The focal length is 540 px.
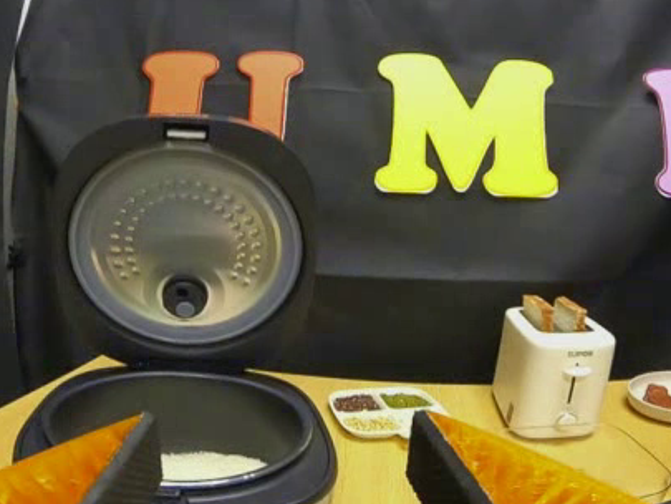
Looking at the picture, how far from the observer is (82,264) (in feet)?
1.333

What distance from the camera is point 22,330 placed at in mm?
940

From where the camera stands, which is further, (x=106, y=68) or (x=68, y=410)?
(x=106, y=68)

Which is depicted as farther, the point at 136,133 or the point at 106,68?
the point at 106,68

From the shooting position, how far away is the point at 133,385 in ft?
1.355

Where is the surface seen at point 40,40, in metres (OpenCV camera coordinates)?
(-0.607, -0.479, 0.882)

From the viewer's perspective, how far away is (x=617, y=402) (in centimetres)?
73.0

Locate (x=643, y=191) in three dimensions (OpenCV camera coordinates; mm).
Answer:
(589, -113, 881)

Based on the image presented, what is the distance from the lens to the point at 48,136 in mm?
905

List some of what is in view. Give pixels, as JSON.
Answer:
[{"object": "rice cooker", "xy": [179, 453]}]

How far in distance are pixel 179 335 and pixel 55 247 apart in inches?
5.35

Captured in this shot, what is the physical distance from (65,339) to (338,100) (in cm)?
76.0

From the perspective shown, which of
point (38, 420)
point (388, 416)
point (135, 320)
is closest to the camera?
point (38, 420)

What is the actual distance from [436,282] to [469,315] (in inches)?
3.79

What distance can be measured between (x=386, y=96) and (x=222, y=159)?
23.81 inches

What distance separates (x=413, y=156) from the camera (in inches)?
36.21

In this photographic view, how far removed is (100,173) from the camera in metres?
0.378

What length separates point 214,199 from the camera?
1.336 ft
